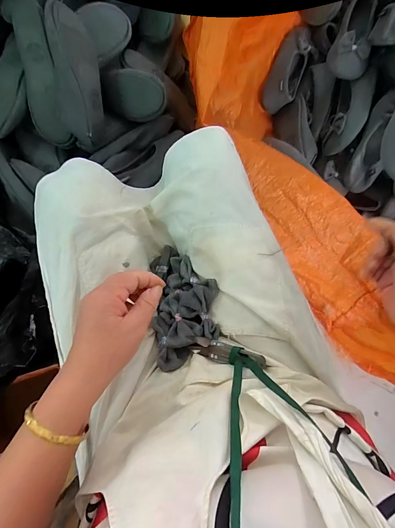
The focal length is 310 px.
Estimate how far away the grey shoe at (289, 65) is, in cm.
82.5
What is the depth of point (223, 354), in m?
0.388
